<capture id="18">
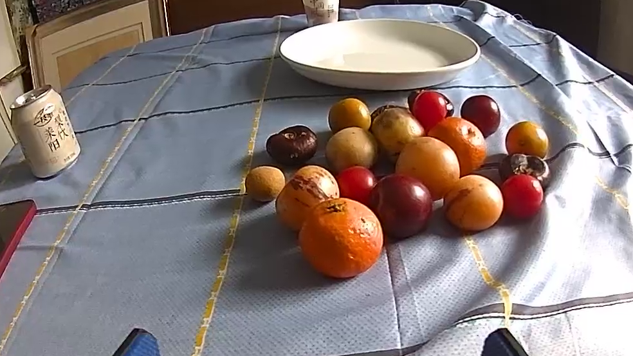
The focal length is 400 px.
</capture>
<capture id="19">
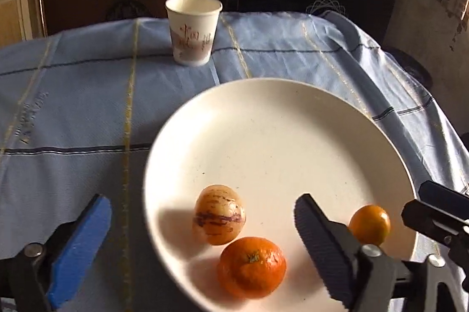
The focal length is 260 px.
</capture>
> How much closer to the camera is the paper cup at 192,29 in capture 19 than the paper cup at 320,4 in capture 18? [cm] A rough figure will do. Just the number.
31
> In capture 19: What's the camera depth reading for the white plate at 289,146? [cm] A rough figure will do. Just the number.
26
